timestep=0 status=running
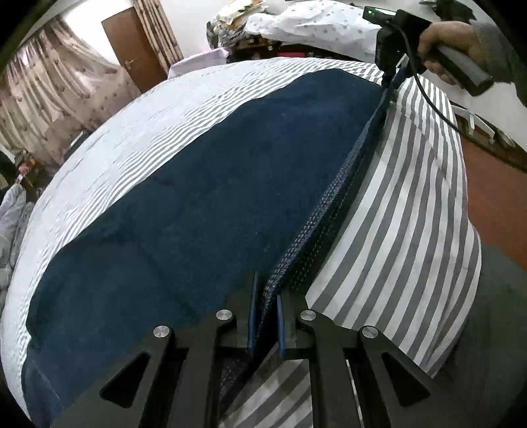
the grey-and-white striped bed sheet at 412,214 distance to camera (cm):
14.1
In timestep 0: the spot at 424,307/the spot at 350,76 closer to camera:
spot at 424,307
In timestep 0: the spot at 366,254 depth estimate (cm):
13.8
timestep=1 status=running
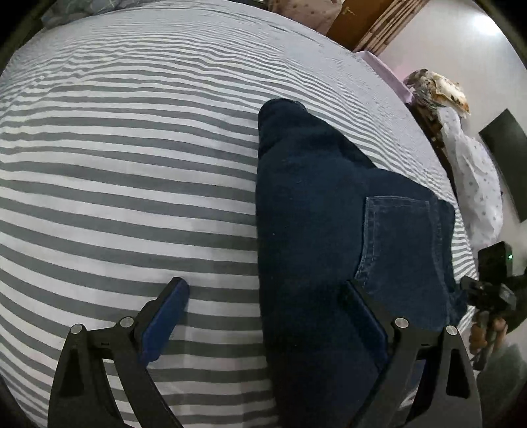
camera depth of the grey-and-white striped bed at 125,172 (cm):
11.1
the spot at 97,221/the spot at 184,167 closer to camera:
spot at 97,221
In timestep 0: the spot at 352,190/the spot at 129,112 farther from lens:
spot at 129,112
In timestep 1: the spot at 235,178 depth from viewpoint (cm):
14.4
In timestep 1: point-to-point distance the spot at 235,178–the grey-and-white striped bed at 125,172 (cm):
8.0
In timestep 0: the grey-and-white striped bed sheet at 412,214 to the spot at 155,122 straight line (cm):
55.5
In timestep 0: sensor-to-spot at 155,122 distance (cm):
42.2
